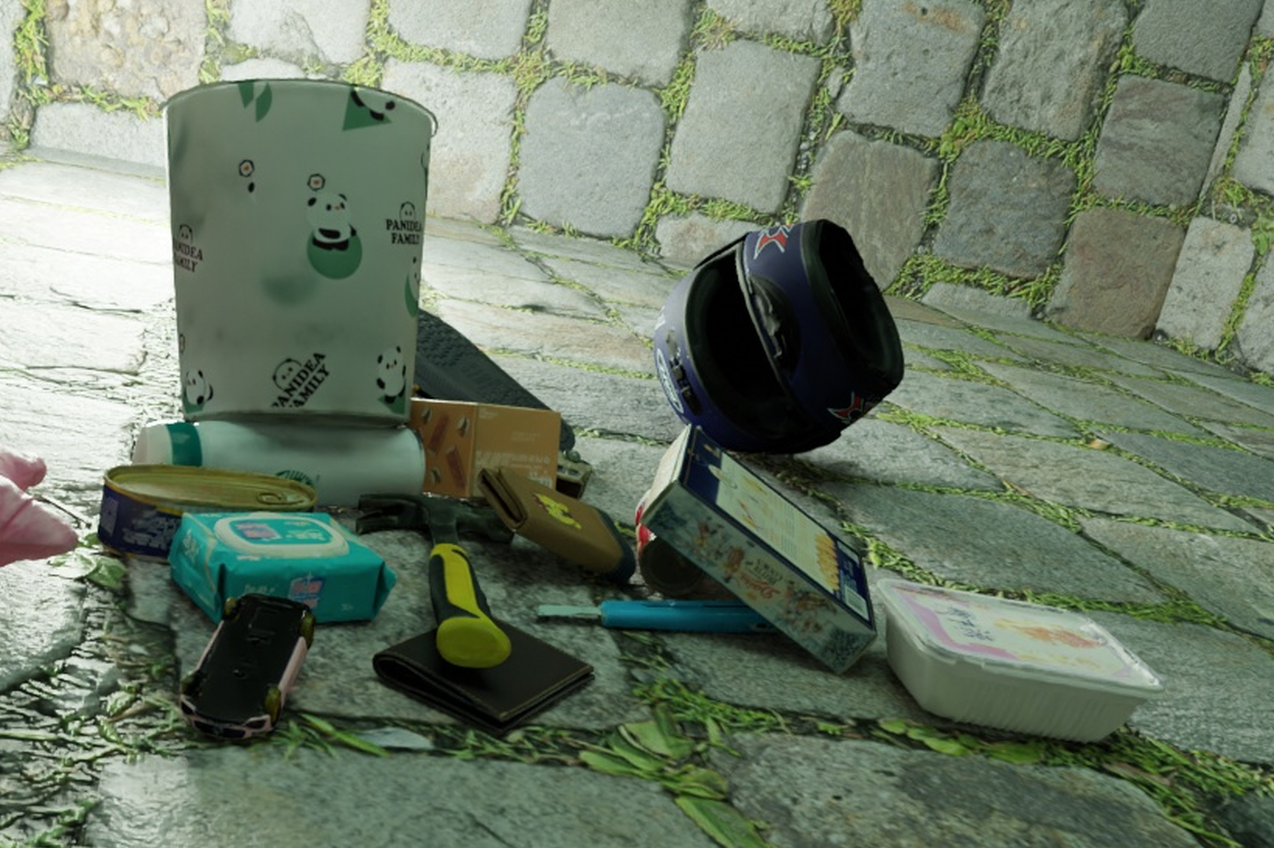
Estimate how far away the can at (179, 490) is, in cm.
98.8
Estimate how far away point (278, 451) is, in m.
1.06
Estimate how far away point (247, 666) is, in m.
0.78
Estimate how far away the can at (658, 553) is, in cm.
114.2
